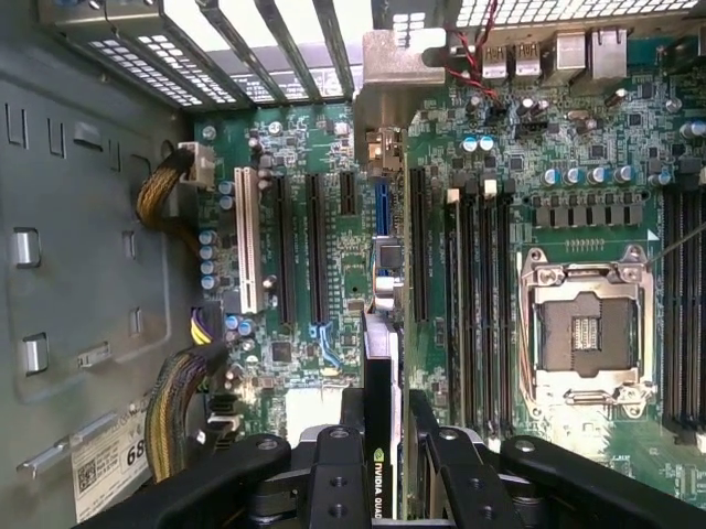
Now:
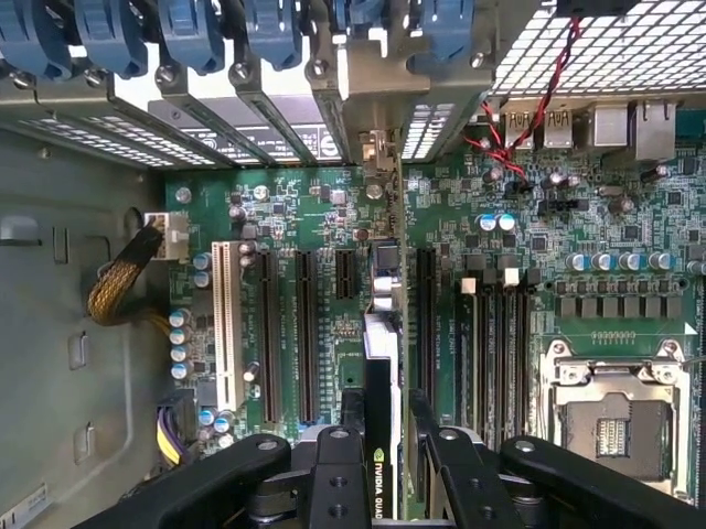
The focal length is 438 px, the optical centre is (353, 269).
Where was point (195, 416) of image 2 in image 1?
[222, 322]
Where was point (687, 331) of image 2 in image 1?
[650, 237]
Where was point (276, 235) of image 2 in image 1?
[289, 164]
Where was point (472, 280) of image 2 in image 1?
[456, 190]
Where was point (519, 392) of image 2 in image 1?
[502, 295]
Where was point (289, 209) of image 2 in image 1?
[299, 142]
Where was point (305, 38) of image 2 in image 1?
out of view
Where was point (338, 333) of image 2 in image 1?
[343, 247]
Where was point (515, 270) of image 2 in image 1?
[494, 181]
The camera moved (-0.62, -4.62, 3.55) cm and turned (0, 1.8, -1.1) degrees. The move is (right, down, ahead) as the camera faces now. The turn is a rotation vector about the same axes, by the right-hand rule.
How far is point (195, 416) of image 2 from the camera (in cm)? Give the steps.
Match in image 1: (222, 322)
Lens distortion: small
Corrected for the turn = (222, 322) rotated by (0, -1.8, 1.1) degrees = (206, 320)
Parallax in y = 320 − 416 = -96 px
Pixels from centre = 320 − 269 = 51 px
Depth = (focal length × move down − pixels from centre × move ahead) ÷ parallax = (438 × (-4.62) − 51 × 3.55) ÷ (-96) = (-2023.56 − 181.05) ÷ (-96) = -2204.61 ÷ (-96) = 23.0 cm
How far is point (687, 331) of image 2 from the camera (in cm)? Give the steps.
Match in image 1: (650, 237)
Lens distortion: small
Corrected for the turn = (650, 237) rotated by (0, -1.8, 1.1) degrees = (631, 243)
Parallax in y = 243 − 331 = -88 px
Pixels from centre = 243 − 269 = -26 px
Depth = (focal length × move down − pixels from centre × move ahead) ÷ parallax = (438 × (-4.62) − (-26) × 3.55) ÷ (-88) = (-2023.56 − (-92.3)) ÷ (-88) = -1931.26 ÷ (-88) = 21.9 cm
